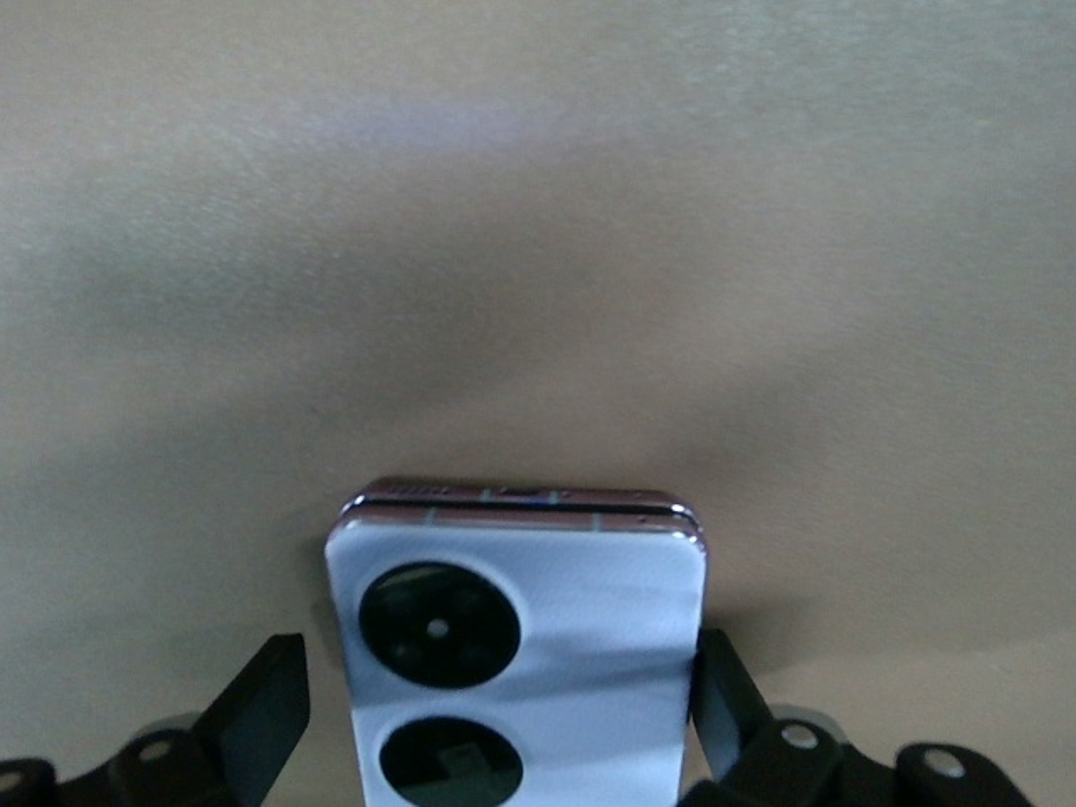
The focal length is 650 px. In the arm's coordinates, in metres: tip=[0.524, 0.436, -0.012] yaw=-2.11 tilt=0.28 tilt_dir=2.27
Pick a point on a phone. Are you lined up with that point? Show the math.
Phone: at (522, 622)
Where the gripper would land: (499, 643)
Offset right in the image ≈ 0.009 m
Offset up in the image ≈ 0.030 m
Image right, in the arm's axes = (cos(yaw), sin(yaw)) = (cos(-2.11), sin(-2.11)) = (-0.513, -0.858)
Image up, in the arm's axes = (-sin(yaw), cos(yaw)) = (0.858, -0.513)
Move = offset right * image right + offset up * image up = 0.009 * (-0.513, -0.858) + 0.030 * (0.858, -0.513) = (0.021, -0.023) m
Target = tip + move = (0.524, 0.436) + (0.021, -0.023) = (0.545, 0.413) m
Length of the move = sqrt(0.021^2 + (-0.023)^2) = 0.031 m
Lined up (within 0.02 m)? 0.031 >= 0.02, so no
